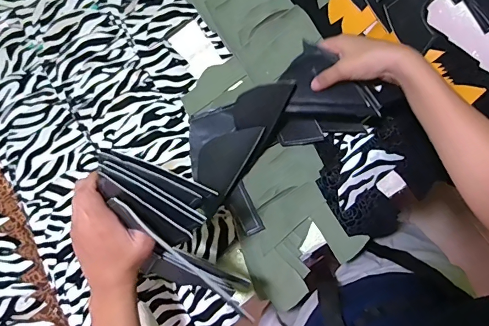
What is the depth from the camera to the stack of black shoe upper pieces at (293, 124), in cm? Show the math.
Edges: (193, 177), (362, 83)
True size parallel to the image plane ≈ 25.3 cm
Size in pixels = √((362 - 193)² + (177 - 83)²) = 193 px
Focal length ≈ 410 px
Distance = focal length · true size / size in pixels = 410 · 25.3 / 193 = 53.7 cm
